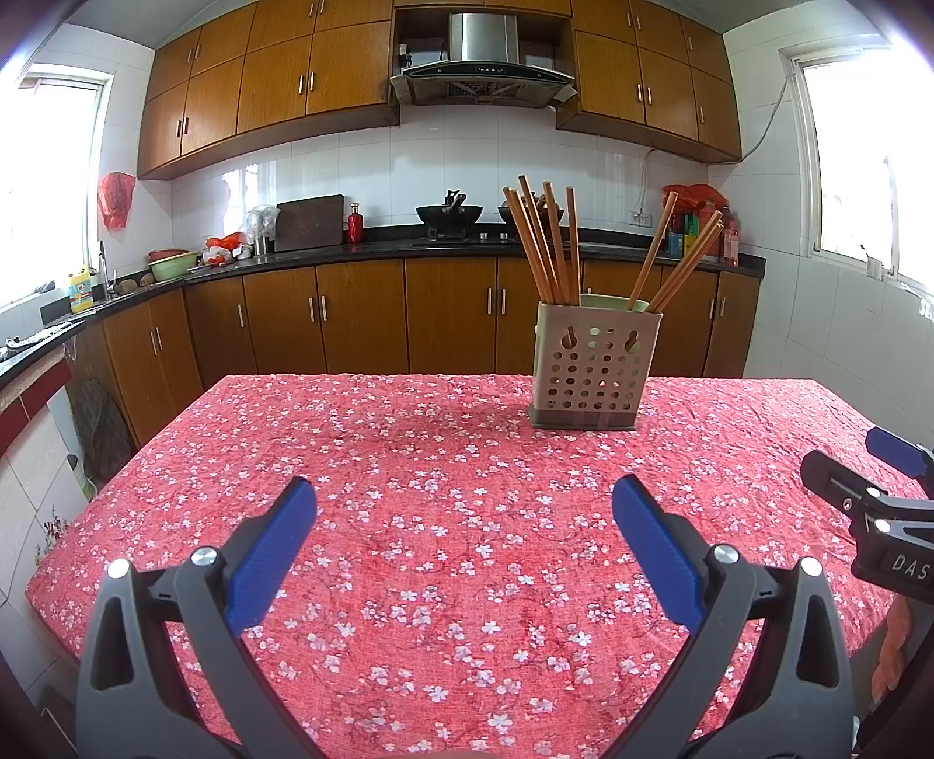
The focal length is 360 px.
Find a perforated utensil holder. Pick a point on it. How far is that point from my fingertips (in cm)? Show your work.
Where the fingertips would meet: pixel (465, 475), depth ≈ 13.1 cm
Perforated utensil holder: pixel (595, 349), depth ≈ 34.3 cm
Ahead = object depth - fingertip depth = 34.3 - 13.1 = 21.2 cm
Right of the fingertips ≈ 13.0 cm
Down from the fingertips ≈ -6.7 cm
Total distance = sqrt(ahead^2 + right^2 + down^2) = sqrt(21.2^2 + 13.0^2 + (-6.7)^2) = 25.8 cm
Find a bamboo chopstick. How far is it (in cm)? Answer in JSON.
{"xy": [511, 193], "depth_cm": 25.7}
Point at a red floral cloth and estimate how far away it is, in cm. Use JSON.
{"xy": [465, 596], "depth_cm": 19.9}
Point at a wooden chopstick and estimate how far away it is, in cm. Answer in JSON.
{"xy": [565, 293], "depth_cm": 32.1}
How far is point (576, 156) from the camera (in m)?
1.656
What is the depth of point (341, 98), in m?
1.175
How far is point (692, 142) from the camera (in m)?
1.321
